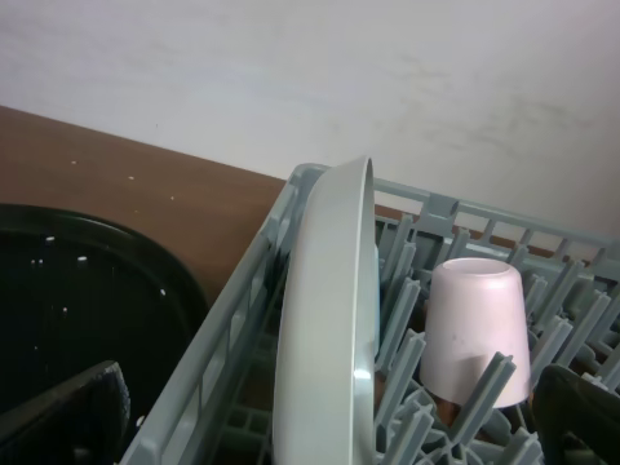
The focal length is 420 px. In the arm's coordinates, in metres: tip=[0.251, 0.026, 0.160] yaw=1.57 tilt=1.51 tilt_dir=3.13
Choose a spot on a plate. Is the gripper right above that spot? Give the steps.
Plate: pixel (335, 310)
Where the gripper would land: (320, 396)
Error right in the image: about 0.001 m
Error up in the image: about 0.016 m
Image right, in the arm's axes = (cos(yaw), sin(yaw)) = (cos(1.57), sin(1.57)) = (0.001, 1.000)
Image up, in the arm's axes = (-sin(yaw), cos(yaw)) = (-1.000, 0.001)
Move = error right * image right + error up * image up = 0.001 * (0.001, 1.000) + 0.016 * (-1.000, 0.001) = (-0.016, 0.001) m
Target = tip + move = (0.251, 0.026) + (-0.016, 0.001) = (0.235, 0.027) m
Distance to move = sqrt((-0.016)^2 + 0.001^2) = 0.016 m
Lined up (within 0.02 m)? 0.016 < 0.02, so yes
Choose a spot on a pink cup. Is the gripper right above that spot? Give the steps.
Pink cup: pixel (473, 328)
Where the gripper would land: (320, 396)
Error right in the image: about 0.114 m
Error up in the image: about 0.140 m
Image right, in the arm's axes = (cos(yaw), sin(yaw)) = (cos(1.57), sin(1.57)) = (0.001, 1.000)
Image up, in the arm's axes = (-sin(yaw), cos(yaw)) = (-1.000, 0.001)
Move = error right * image right + error up * image up = 0.114 * (0.001, 1.000) + 0.140 * (-1.000, 0.001) = (-0.140, 0.114) m
Target = tip + move = (0.251, 0.026) + (-0.140, 0.114) = (0.111, 0.140) m
Distance to move = sqrt((-0.140)^2 + 0.114^2) = 0.181 m
Lined up (within 0.02 m)? 0.181 >= 0.02, so no
